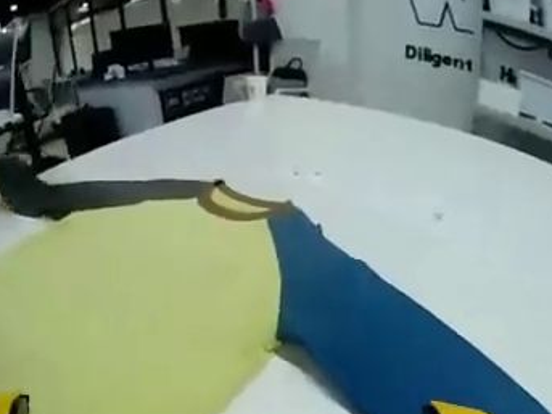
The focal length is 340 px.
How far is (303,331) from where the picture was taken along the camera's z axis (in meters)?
0.251

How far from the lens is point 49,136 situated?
3.678 meters

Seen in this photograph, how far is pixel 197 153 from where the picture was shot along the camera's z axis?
2.091 feet

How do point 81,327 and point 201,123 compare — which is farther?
point 201,123

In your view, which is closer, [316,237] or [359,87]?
[316,237]

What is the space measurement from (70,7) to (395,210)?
266.30 inches

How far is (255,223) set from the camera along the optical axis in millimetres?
404

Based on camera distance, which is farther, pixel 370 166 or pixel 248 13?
pixel 248 13

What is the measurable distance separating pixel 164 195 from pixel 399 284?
335 mm

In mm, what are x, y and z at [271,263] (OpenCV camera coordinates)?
(-4, 56, 337)

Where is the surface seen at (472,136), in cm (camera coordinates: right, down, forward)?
(56.1, -21.2, 83.7)

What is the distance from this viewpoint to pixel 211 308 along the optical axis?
0.922ft

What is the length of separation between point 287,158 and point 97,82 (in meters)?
2.464

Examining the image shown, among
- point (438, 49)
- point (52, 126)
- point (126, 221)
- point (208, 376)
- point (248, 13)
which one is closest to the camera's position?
point (208, 376)

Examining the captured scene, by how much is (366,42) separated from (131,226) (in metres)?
2.556

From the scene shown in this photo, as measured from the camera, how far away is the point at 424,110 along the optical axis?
93.05 inches

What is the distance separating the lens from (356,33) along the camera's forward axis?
7.639 ft

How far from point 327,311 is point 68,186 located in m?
0.500

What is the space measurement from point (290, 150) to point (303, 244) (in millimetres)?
313

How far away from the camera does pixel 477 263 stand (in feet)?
1.135

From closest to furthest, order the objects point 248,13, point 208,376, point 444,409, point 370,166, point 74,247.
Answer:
point 444,409, point 208,376, point 74,247, point 370,166, point 248,13

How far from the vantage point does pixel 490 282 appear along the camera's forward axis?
1.037 ft

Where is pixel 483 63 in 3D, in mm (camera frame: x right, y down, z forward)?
(1511, -1045, 1946)
